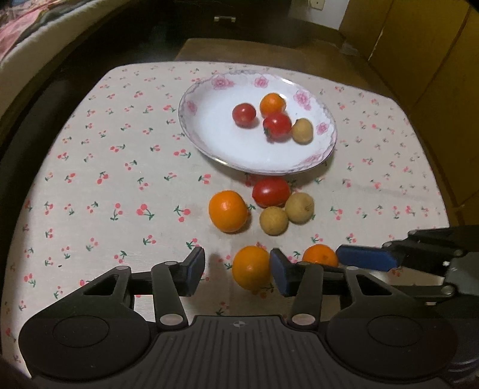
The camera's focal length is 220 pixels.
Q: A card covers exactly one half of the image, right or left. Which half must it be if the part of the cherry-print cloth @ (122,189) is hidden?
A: Left
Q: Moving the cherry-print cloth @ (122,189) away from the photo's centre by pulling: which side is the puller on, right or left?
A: Left
